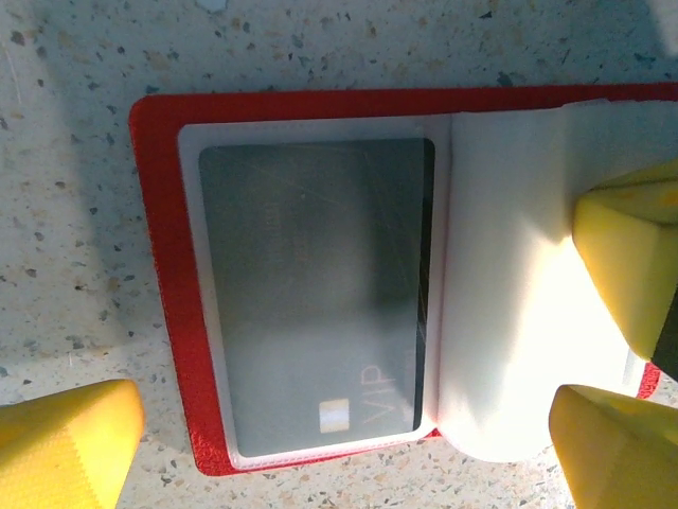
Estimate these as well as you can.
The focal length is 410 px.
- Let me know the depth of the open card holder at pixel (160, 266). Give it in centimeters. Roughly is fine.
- 10 centimeters
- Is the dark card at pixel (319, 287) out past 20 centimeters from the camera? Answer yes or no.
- No
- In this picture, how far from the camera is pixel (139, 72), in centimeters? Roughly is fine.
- 9 centimeters
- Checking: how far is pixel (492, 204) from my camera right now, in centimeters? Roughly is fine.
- 10 centimeters
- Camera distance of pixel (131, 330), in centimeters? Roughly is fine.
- 11 centimeters
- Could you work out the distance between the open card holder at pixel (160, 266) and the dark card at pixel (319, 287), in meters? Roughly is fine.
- 0.04 meters
